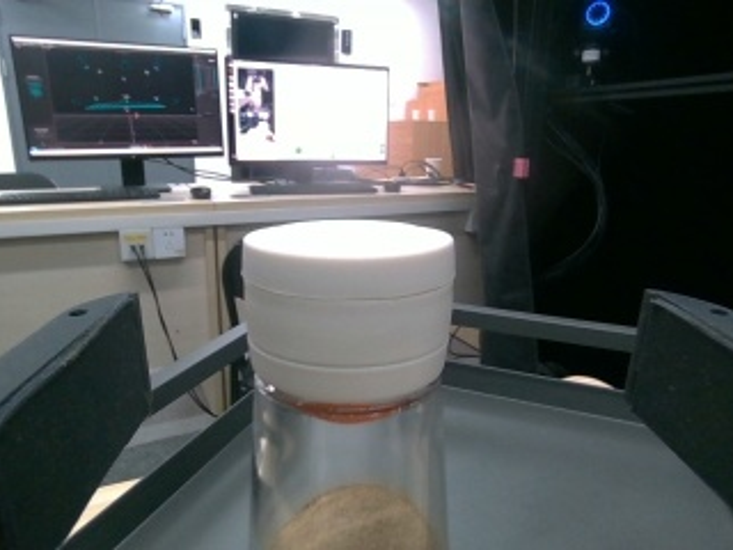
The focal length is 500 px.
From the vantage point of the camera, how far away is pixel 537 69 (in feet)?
4.682

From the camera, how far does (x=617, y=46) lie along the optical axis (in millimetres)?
1352

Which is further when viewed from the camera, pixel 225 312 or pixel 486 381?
pixel 225 312

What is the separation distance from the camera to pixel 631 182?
1.404 metres

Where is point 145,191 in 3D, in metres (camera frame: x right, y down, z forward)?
(-0.700, -0.264, 1.533)

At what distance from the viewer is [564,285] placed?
60.70 inches

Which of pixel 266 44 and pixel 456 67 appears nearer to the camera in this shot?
pixel 456 67

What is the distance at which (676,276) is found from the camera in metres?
1.344

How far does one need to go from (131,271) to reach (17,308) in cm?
29.7

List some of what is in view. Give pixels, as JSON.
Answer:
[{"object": "white lid", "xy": [347, 255]}]

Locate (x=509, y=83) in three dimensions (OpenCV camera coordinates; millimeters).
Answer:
(408, -549, 1454)

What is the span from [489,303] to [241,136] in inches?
39.58

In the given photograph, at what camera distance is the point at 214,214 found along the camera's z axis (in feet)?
4.735

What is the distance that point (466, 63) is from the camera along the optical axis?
1.508 meters

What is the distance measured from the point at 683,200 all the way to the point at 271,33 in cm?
279.2

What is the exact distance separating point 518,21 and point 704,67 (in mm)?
479

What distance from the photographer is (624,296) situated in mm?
1468

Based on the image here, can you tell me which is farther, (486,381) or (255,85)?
(255,85)
